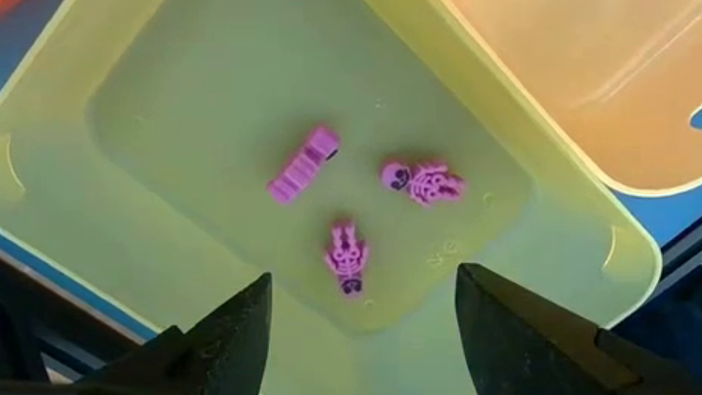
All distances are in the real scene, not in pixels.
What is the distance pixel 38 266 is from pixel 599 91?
251 millimetres

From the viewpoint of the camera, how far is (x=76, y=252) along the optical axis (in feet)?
0.480

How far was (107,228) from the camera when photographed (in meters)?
0.166

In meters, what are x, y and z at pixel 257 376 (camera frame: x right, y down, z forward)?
(-0.017, 0.033, 0.089)

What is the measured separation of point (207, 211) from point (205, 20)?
0.078 m

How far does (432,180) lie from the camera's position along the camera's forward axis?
205mm

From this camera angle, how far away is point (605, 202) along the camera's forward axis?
0.160 m

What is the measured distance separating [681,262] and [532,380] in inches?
8.57

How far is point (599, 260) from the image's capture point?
0.185 m

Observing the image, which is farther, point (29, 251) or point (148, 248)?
point (148, 248)

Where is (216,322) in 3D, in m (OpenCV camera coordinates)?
(-0.021, 0.019, 0.075)

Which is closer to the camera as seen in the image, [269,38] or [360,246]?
[269,38]

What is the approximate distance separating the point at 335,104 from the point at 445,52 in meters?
0.050

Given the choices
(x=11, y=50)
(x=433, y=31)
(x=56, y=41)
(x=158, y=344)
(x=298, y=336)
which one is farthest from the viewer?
(x=298, y=336)

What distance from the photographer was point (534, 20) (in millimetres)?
189

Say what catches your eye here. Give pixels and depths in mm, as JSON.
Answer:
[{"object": "pale yellow tray", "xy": [44, 122], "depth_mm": 155}]

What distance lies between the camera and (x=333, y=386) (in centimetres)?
20.5

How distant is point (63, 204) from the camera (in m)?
0.156
